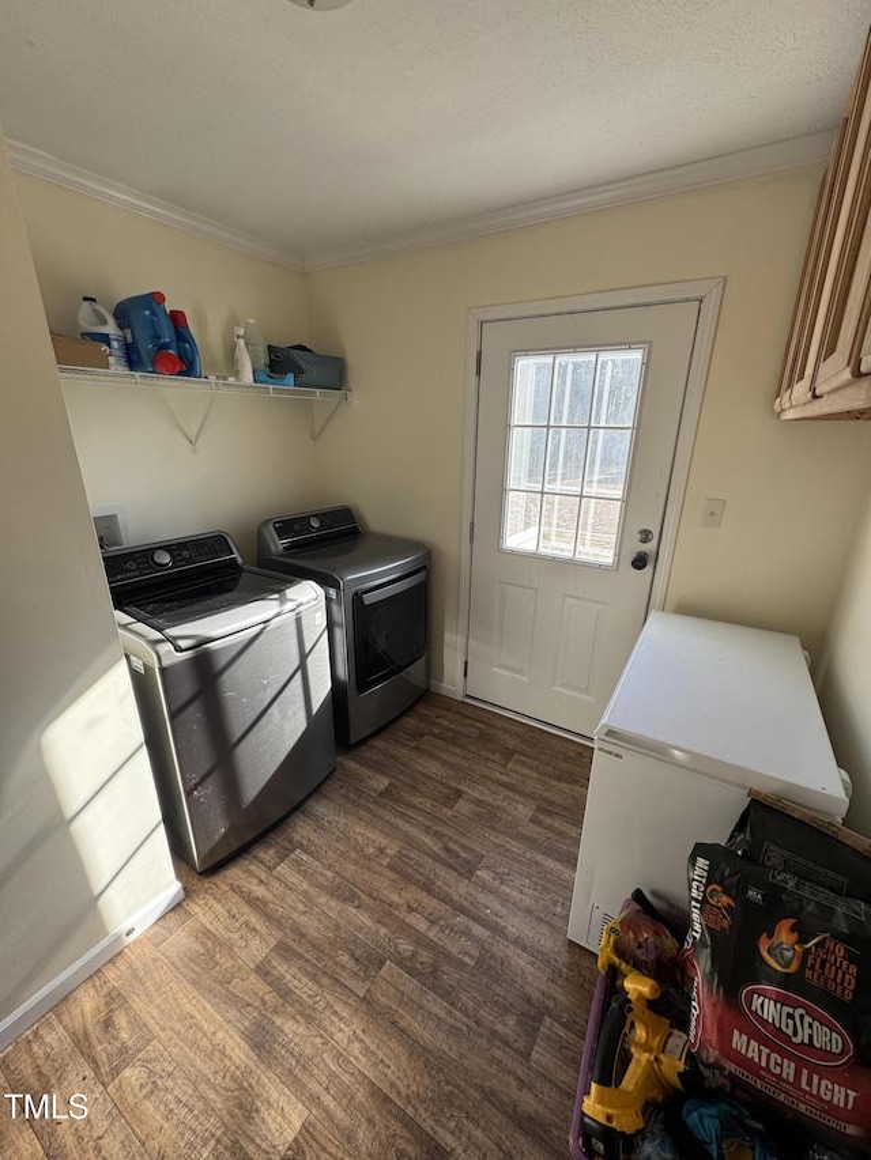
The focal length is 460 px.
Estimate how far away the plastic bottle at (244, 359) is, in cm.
206.2
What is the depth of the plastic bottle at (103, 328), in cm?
163.8
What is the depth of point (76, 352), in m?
1.515
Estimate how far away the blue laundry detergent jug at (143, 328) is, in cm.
170.9
